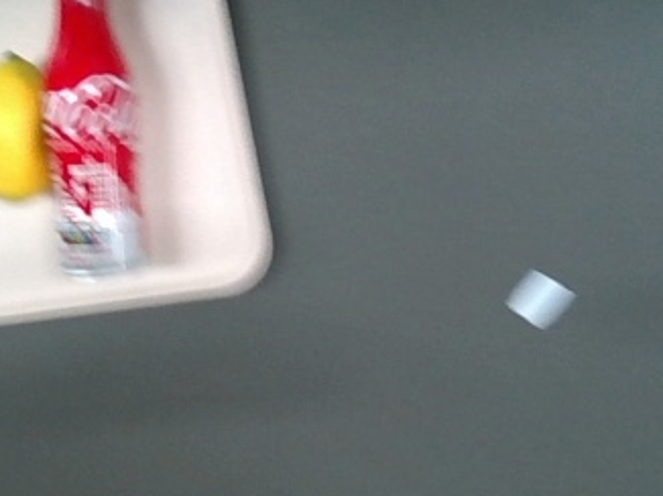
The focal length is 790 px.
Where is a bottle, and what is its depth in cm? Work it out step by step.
Position in the image: (88, 82)
Opposite edges: (43, 113), (134, 109)
Size in the image = √((134 − 43)² + (113 − 109)²) = 91 px
True size ≈ 5.0 cm
Distance = focal length × true size / size in the image = 790 × 5.0 / 91 = 43.4 cm
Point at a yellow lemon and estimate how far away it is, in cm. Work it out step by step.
Position in the image: (11, 159)
Opposite edges: (5, 56), (12, 198)
Size in the image = √((12 − 5)² + (198 − 56)²) = 142 px
True size ≈ 8.2 cm
Distance = focal length × true size / size in the image = 790 × 8.2 / 142 = 45.6 cm
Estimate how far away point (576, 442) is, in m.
0.478
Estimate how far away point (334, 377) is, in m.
0.491
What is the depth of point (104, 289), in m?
0.500
